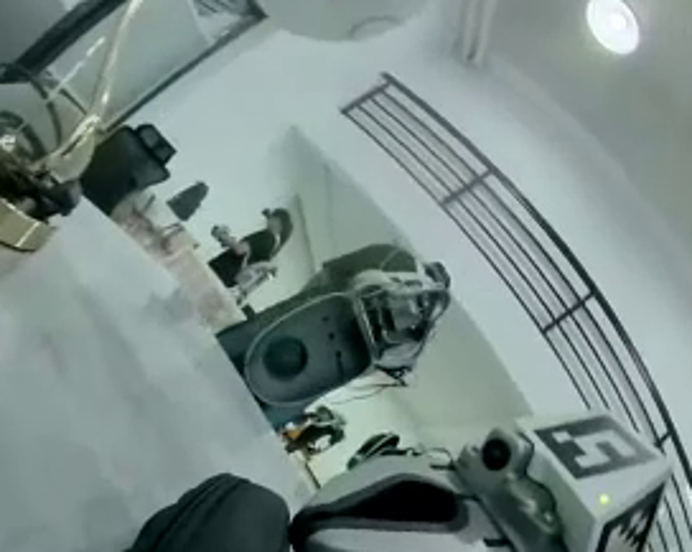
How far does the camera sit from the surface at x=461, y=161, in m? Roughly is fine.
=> 4.2 m.
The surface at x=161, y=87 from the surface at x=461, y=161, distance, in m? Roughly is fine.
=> 2.8 m.
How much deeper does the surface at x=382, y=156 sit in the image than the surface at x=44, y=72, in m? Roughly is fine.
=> 2.0 m.
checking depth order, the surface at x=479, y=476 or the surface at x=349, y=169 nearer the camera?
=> The surface at x=479, y=476.
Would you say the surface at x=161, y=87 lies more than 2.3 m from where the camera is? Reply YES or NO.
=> YES.
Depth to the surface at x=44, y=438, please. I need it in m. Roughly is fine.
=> 0.1 m.
